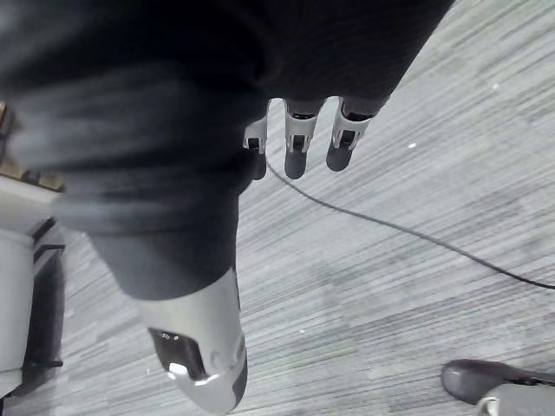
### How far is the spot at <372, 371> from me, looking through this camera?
The spot at <372, 371> sits about 20.5 in away.

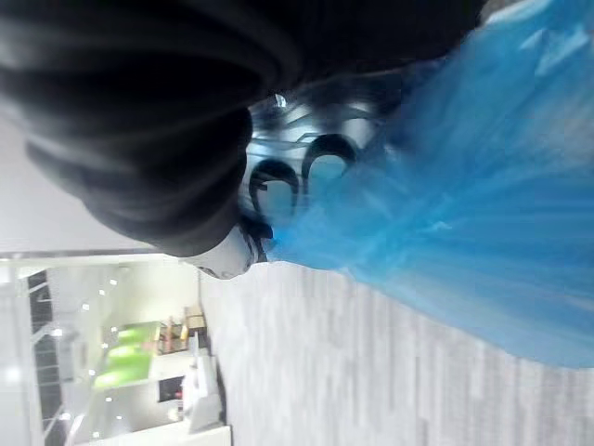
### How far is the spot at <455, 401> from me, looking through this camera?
The spot at <455, 401> sits about 29.2 in away.

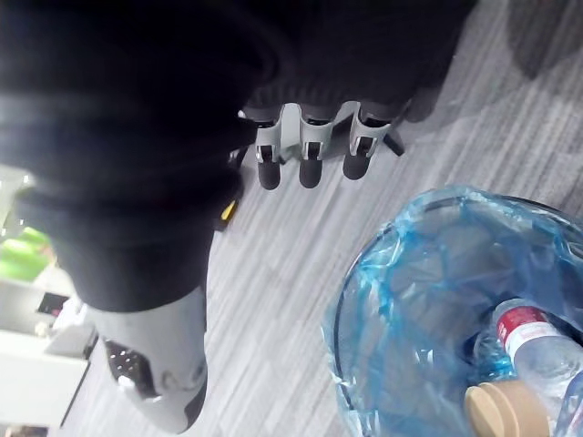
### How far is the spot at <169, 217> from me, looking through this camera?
The spot at <169, 217> sits about 1.9 in away.

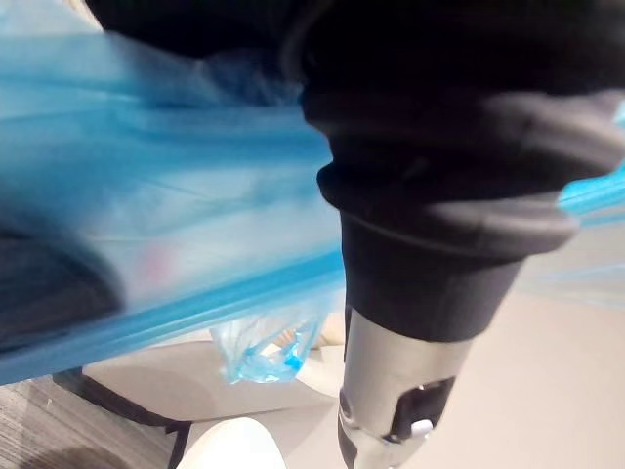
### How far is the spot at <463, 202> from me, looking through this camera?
The spot at <463, 202> sits about 2.6 in away.

